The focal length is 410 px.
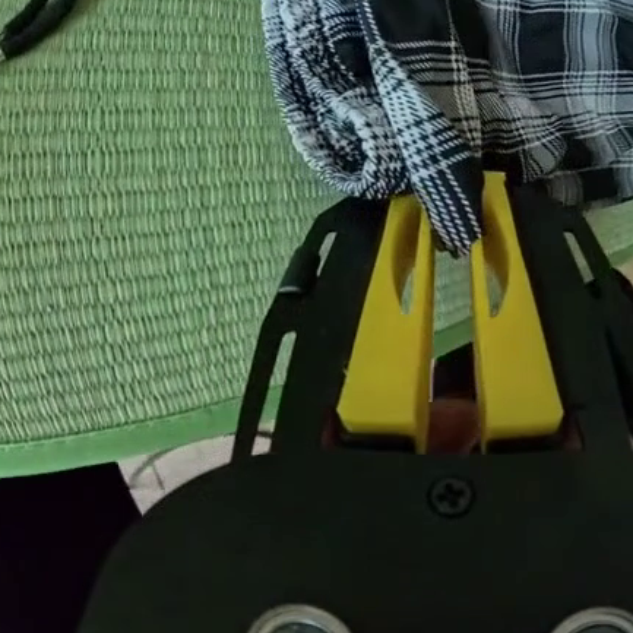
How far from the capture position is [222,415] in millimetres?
149

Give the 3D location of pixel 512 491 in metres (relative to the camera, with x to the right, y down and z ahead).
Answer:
(0.025, 0.026, 0.052)

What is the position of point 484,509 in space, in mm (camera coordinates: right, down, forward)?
(20, 28, 52)

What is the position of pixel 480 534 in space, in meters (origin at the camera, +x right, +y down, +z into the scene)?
(0.019, 0.030, 0.050)

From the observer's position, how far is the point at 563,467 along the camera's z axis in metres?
0.051

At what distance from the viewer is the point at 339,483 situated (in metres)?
0.060

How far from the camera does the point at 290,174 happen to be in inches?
6.14

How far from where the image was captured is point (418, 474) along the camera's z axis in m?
0.058

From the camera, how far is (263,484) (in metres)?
0.063

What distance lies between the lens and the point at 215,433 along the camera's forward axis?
0.147 meters

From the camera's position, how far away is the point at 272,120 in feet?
0.499

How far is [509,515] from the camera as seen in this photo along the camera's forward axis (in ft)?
0.165
